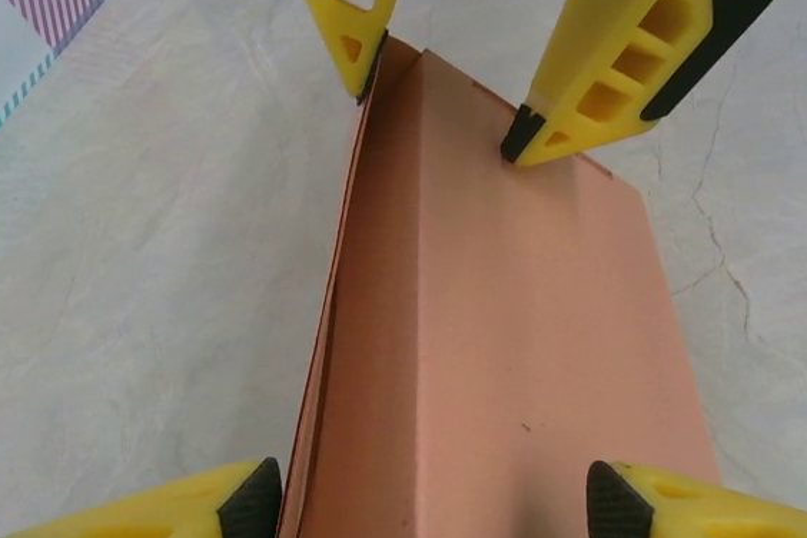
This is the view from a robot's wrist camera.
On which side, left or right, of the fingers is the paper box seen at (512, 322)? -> Confirmed: right.
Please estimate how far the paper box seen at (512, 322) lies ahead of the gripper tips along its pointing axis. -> Approximately 3.9 cm.
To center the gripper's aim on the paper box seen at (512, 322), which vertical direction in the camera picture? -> Up in the wrist-cam view.
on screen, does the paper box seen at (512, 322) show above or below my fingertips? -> In the photo, the paper box seen at (512, 322) is above the fingertips.
